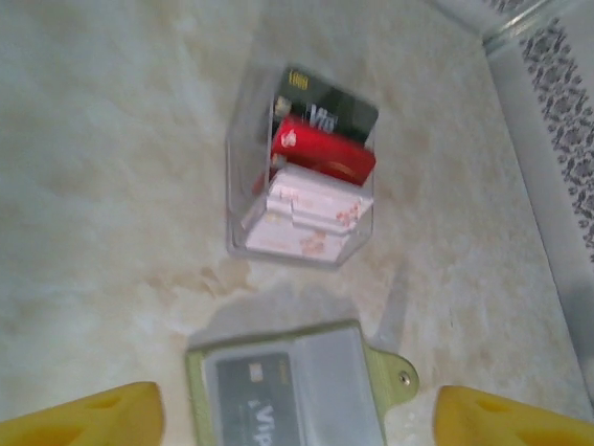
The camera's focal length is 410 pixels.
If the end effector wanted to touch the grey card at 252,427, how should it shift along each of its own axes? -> left: 2.8cm, then down: 13.7cm, then forward: 11.3cm
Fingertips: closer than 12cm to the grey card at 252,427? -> no
